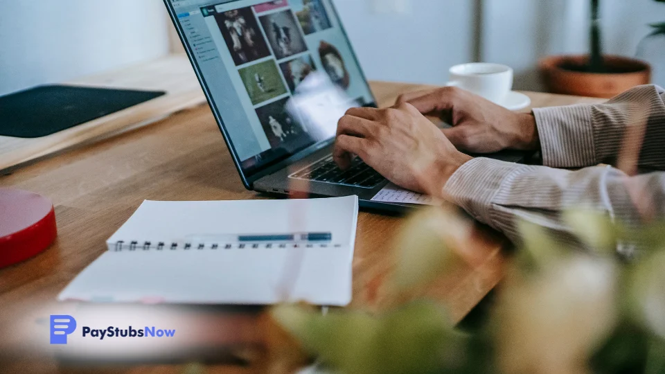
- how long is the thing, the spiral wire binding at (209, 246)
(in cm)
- 20.6 cm.
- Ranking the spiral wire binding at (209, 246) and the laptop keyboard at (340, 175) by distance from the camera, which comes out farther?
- The laptop keyboard.
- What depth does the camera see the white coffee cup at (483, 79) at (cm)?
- 125.0 cm.
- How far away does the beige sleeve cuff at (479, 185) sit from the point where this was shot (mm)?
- 874 mm.
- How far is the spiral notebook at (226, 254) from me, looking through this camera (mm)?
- 797 mm.
